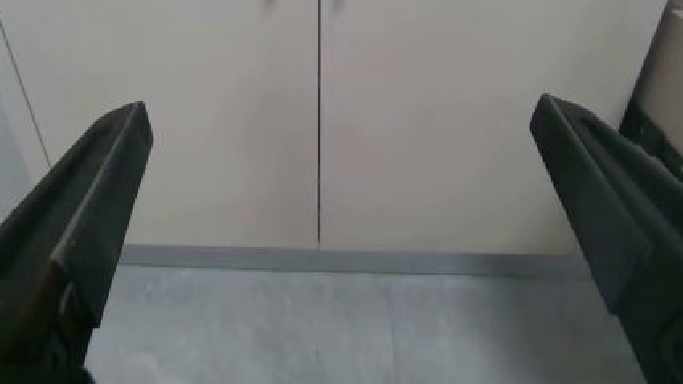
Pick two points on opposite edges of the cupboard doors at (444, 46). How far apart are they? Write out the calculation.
Real size ≈ 39.5 cm
Opposite edges: (322, 45), (647, 49)
Size in the image = sqrt((647 - 322)^2 + (49 - 45)^2) = 325 px
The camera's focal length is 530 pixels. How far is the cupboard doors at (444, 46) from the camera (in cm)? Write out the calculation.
Depth = focal length * real size / size in the image = 530 * 39.5 / 325 = 64.4 cm
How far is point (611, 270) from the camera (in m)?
0.10
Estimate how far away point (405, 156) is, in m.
0.75
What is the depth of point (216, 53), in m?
0.67
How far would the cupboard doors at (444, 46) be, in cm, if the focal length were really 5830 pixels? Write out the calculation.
Depth = focal length * real size / size in the image = 5830 * 39.5 / 325 = 708.6 cm
